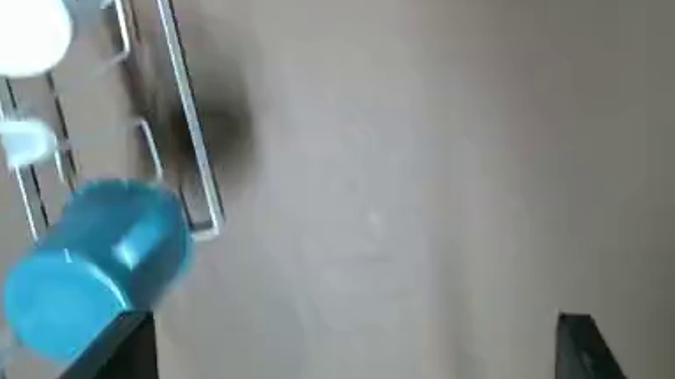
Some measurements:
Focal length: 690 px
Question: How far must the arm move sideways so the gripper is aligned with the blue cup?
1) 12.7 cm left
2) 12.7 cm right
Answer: 1)

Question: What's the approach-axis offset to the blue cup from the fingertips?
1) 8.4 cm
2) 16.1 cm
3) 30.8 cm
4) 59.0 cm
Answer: 2)

